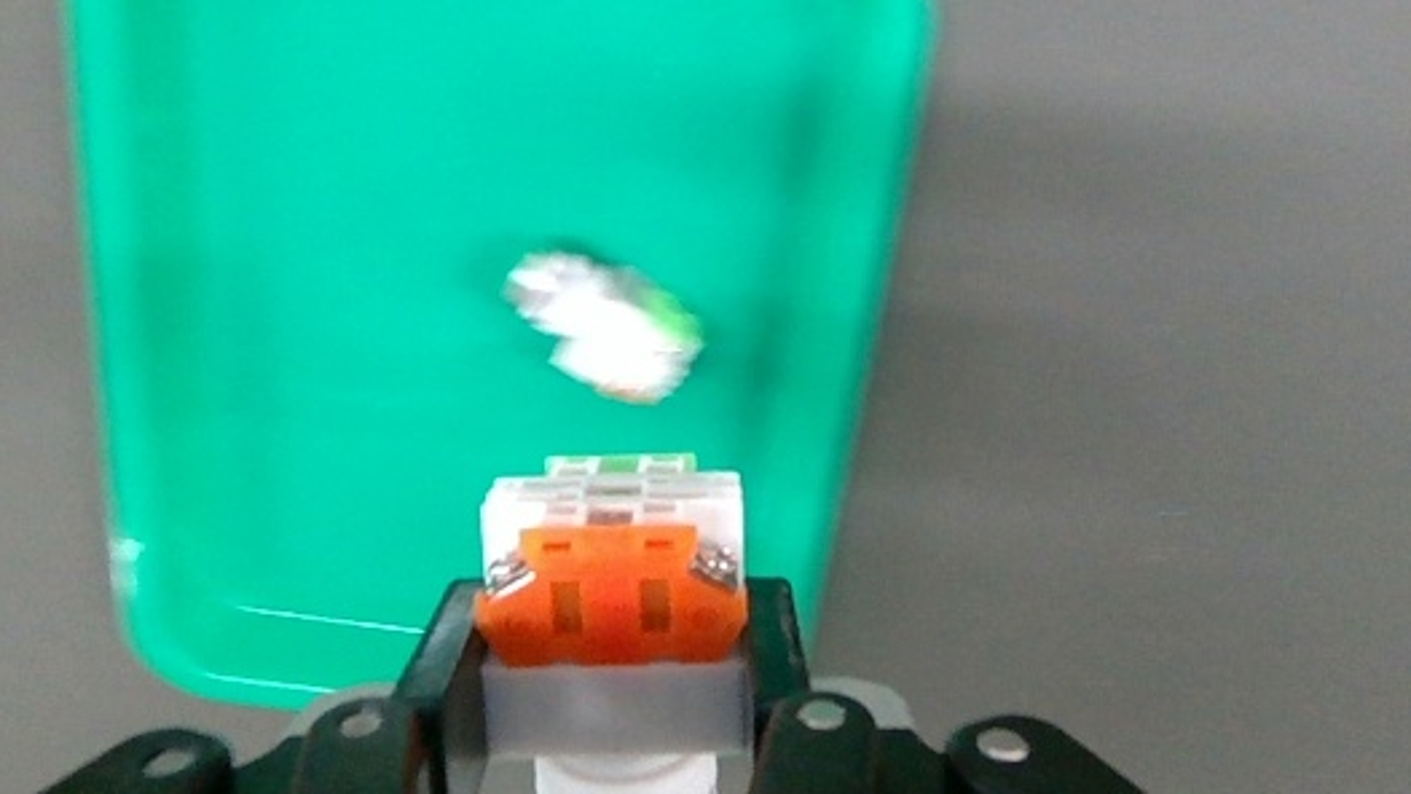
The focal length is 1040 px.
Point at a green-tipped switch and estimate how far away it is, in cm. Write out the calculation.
Position in the image: (599, 320)
Endpoints: (568, 375), (630, 268)
Apparent span = sqrt((630 - 568)**2 + (375 - 268)**2) = 124 px
Real span ~ 4.4 cm
Depth = focal length * real span / apparent span = 1040 * 4.4 / 124 = 36.9 cm
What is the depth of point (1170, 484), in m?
0.406
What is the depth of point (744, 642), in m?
0.142
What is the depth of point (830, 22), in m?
0.342
